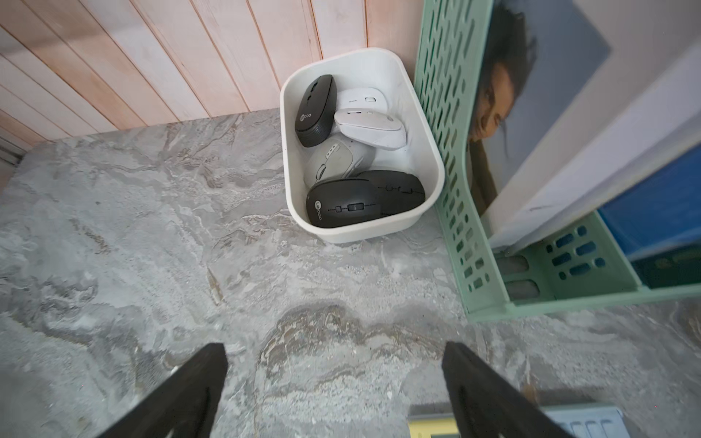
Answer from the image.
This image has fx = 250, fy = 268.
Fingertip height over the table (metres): 0.179
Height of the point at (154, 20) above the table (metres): 0.146
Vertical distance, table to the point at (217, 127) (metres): 0.000
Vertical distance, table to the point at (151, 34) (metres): 0.133
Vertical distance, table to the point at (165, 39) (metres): 0.124
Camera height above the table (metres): 0.285
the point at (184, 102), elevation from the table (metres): 0.035
